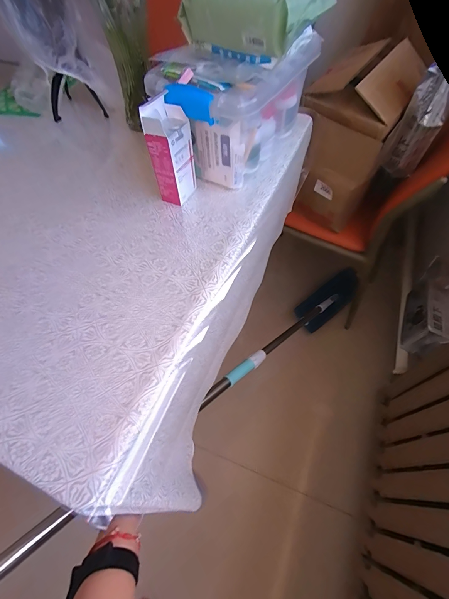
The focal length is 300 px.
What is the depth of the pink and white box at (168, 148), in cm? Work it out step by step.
Edges: (158, 94), (185, 203)
True span ≈ 17.8 cm
Apparent span = √((185 - 158)² + (203 - 94)²) = 112 px
Depth = focal length · true span / apparent span = 300 · 17.8 / 112 = 47.7 cm
